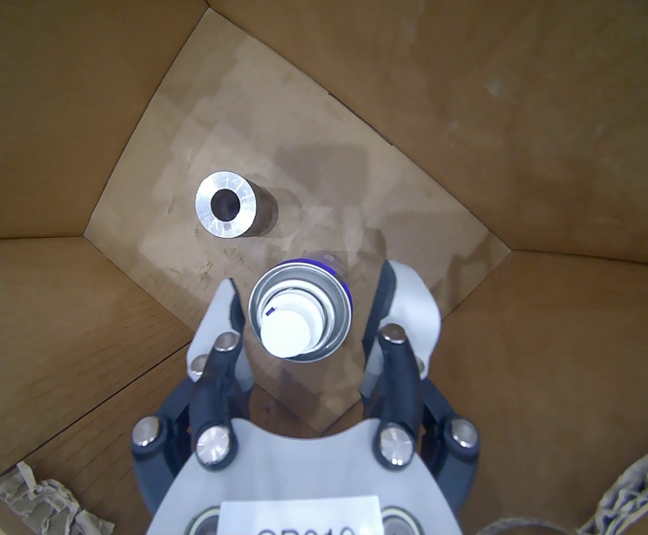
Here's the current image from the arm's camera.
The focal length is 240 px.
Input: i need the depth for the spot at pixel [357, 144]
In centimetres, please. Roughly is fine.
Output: 18 centimetres
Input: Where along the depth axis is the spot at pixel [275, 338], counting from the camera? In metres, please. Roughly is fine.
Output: 0.09 metres
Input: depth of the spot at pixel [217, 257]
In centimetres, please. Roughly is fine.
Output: 21 centimetres
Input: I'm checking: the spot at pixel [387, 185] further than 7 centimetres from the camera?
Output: yes
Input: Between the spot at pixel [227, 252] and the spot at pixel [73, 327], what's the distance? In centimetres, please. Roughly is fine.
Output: 11 centimetres
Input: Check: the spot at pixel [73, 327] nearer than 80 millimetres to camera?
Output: no
